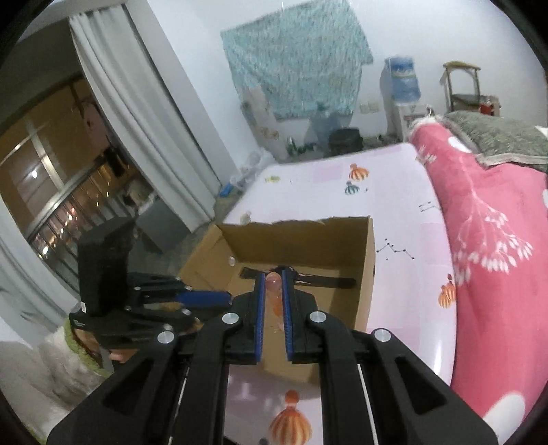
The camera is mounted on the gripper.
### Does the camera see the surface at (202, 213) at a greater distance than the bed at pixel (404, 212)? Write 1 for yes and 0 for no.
1

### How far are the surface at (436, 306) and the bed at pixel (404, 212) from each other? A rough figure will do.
21 cm

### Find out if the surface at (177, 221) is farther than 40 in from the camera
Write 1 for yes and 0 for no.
1

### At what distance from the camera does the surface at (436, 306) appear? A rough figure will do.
21 cm

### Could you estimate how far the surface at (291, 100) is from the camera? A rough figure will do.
172 cm

